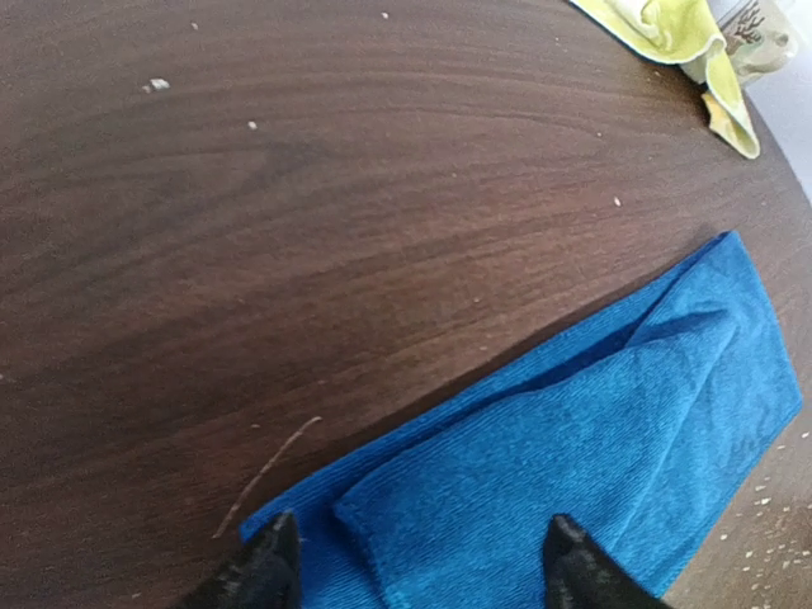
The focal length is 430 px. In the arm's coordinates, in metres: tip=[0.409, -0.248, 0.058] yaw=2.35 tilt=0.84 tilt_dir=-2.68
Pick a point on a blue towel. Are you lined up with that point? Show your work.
Blue towel: at (629, 425)
Going straight down, the gripper lands at: (386, 523)
Gap right in the image ≈ 0.097 m
Gap up in the image ≈ 0.031 m
Image right, in the arm's axes = (cos(yaw), sin(yaw)) = (cos(2.35), sin(2.35)) = (-0.703, 0.711)
Image up, in the arm's axes = (-sin(yaw), cos(yaw)) = (-0.711, -0.703)
Move = gap right × image right + gap up × image up = 0.097 × (-0.703, 0.711) + 0.031 × (-0.711, -0.703) = (-0.090, 0.047) m
Target = tip + move = (0.409, -0.248) + (-0.090, 0.047) = (0.319, -0.201) m
Length of the move = √((-0.090)² + 0.047²) = 0.102 m
Lined up (within 0.02 m)? 0.102 ≥ 0.02, so no
